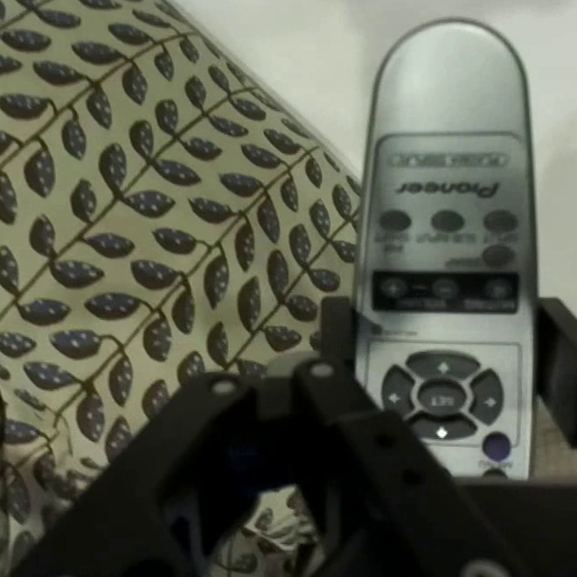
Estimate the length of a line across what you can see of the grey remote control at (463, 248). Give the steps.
Physical size ≈ 4.2 cm
Edge pixels: (358, 245), (536, 251)
Apparent size = √((536 − 358)² + (251 − 245)²) = 178 px
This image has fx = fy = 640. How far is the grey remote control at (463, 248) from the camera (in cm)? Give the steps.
Depth = focal length × physical size ÷ apparent size = 640 × 4.2 ÷ 178 = 15.1 cm
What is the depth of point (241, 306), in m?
0.290
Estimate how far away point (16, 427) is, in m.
0.293
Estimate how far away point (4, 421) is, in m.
0.293
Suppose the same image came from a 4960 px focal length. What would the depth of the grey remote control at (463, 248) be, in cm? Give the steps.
Depth = focal length × physical size ÷ apparent size = 4960 × 4.2 ÷ 178 = 117.0 cm
